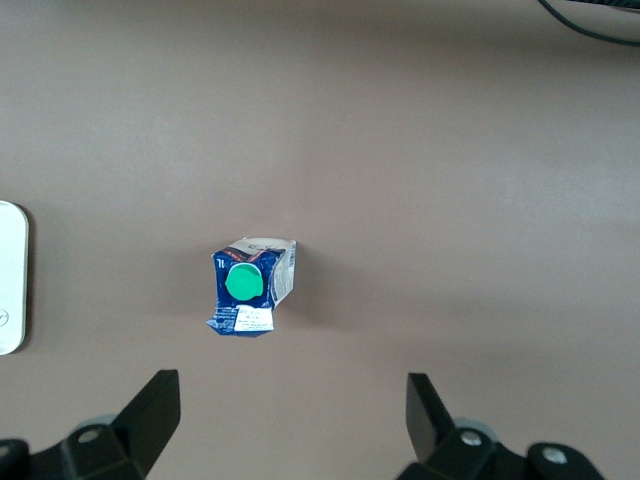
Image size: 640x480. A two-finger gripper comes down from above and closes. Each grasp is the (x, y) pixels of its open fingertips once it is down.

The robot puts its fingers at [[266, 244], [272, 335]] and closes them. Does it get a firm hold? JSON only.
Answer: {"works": true}

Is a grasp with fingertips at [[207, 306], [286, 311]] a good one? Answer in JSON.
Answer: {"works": true}

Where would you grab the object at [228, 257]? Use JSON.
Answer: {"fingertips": [[212, 288], [285, 291]]}

